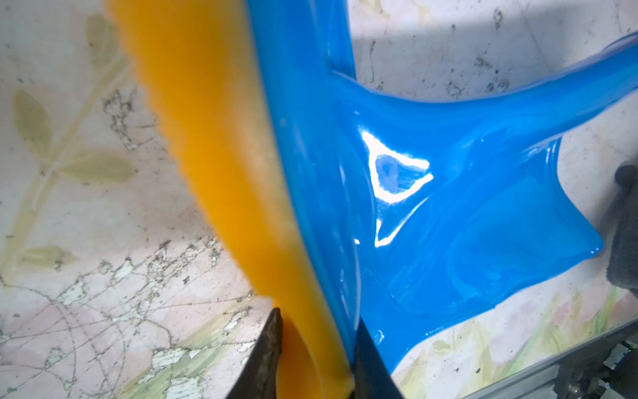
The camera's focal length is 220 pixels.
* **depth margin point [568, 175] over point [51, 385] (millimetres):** 74
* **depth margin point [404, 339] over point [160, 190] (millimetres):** 76
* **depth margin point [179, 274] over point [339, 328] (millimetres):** 54
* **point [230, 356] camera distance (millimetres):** 150
